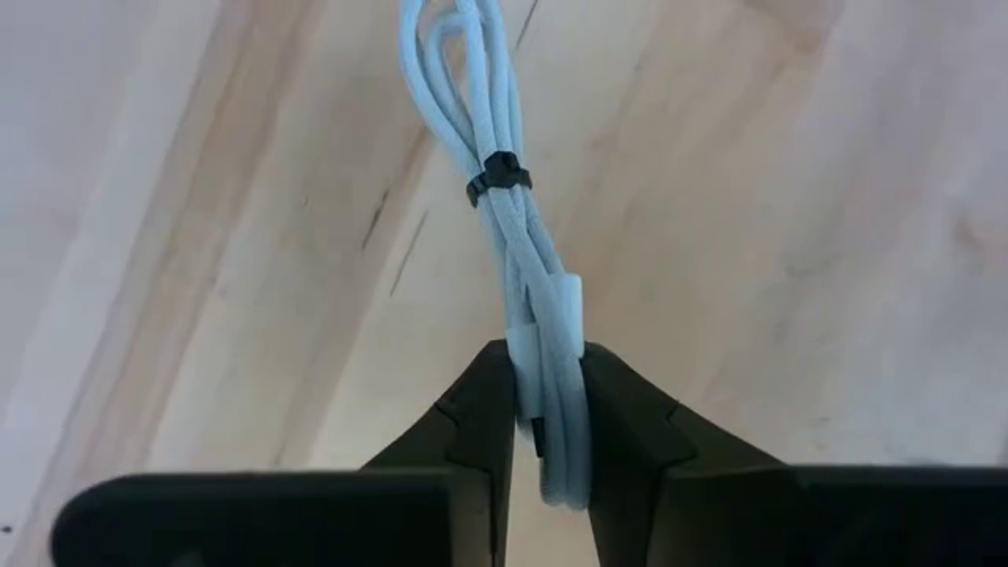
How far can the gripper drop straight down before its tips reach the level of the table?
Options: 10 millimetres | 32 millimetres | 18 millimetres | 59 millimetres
32 millimetres
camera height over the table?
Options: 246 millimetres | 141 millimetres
141 millimetres
